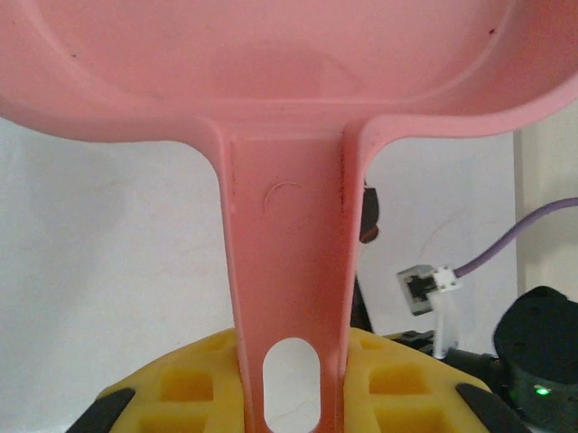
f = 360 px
Taking depth into account, the pink dustpan located at (x=290, y=270) and pixel (x=545, y=280) are eight hundred seventeen millimetres apart.
The distance from the camera to the pink dustpan located at (x=290, y=270) is seventy-one millimetres.
The range from the camera to pixel (x=1, y=212) is two hundred fifty-nine millimetres.
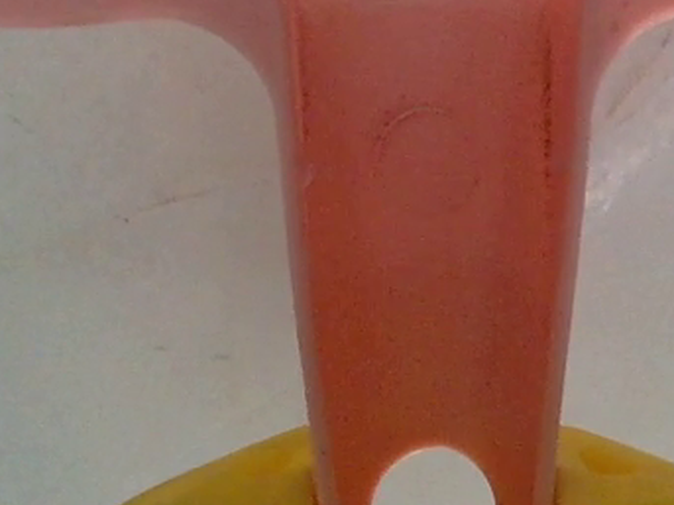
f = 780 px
Taking depth into account, pixel (x=450, y=89) and pixel (x=671, y=185) are fifty-seven millimetres apart.
The distance from the camera to pixel (x=238, y=262) is one hundred sixteen millimetres.
The range from the camera to pixel (x=671, y=185) is one hundred seven millimetres.
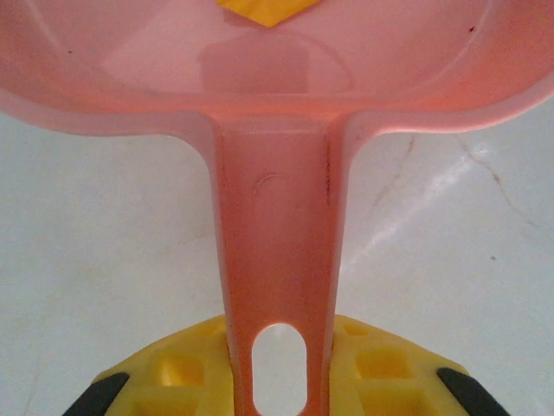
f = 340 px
Taking depth into account, pixel (x=504, y=357) and the dustpan located at (x=277, y=260) are one hundred thirty millimetres apart.
The distance from the camera to the dustpan located at (x=277, y=260) is seventy-one millimetres.
The range from the camera to pixel (x=305, y=187) is sixty-eight millimetres.
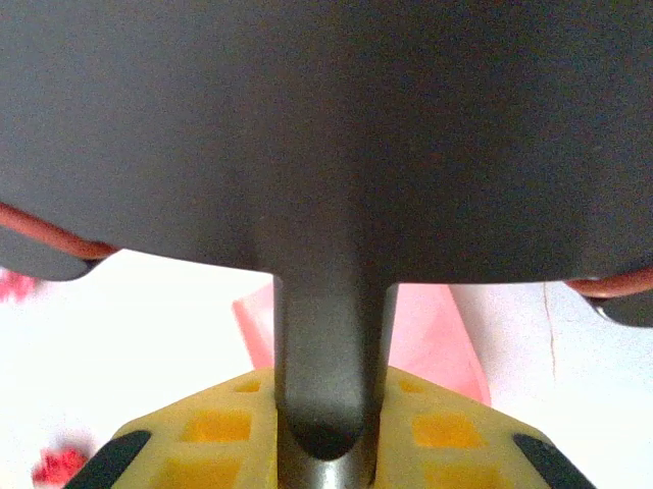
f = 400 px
Taking depth into account, the dark brush handle located at (x=332, y=336) and pixel (x=19, y=354) are five hundred millimetres apart.
The distance from the camera to the dark brush handle located at (x=332, y=336) is sixty-six millimetres.
The range from the camera to pixel (x=279, y=346) is seventy millimetres.
